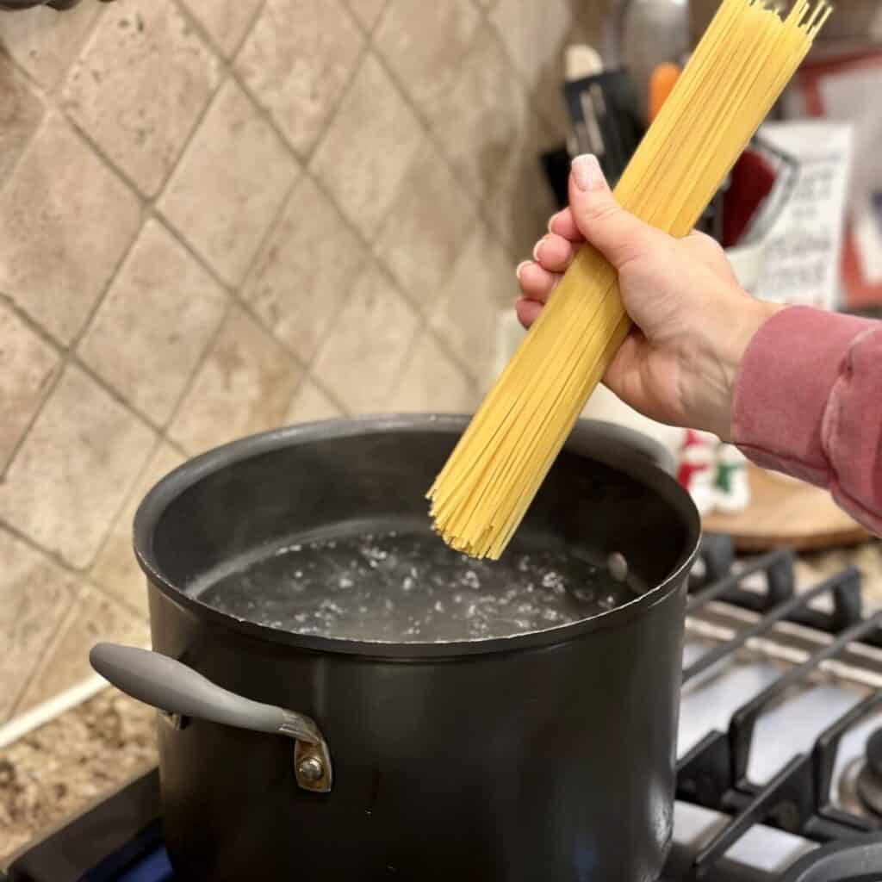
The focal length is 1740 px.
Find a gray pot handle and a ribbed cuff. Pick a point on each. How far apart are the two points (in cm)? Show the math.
Gray pot handle: at (211, 704), depth ~ 69.6 cm
Ribbed cuff: at (791, 389), depth ~ 71.6 cm
Difference across the image ~ 26.8 cm
Depth difference = 71.6 - 69.6 = 2.0 cm
Distance = sqrt(difference across the image**2 + depth difference**2) = sqrt(26.8**2 + 2.0**2) = 26.9 cm
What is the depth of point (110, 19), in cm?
92.0
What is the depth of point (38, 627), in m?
0.948
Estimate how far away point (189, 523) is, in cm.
84.8
